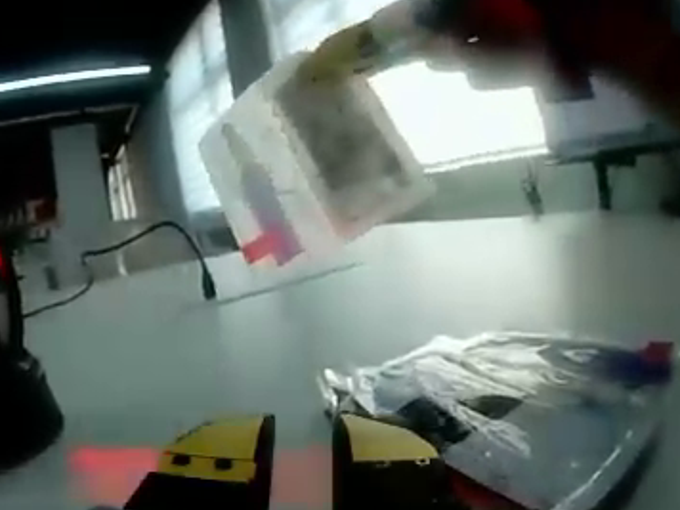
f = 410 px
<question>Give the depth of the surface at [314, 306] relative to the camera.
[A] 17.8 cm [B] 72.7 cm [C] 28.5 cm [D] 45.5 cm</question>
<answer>[D] 45.5 cm</answer>
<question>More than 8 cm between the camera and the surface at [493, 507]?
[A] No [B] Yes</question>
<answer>[B] Yes</answer>
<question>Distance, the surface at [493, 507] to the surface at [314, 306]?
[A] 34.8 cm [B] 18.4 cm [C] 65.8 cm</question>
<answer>[A] 34.8 cm</answer>
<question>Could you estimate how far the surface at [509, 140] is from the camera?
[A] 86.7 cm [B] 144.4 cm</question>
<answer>[B] 144.4 cm</answer>
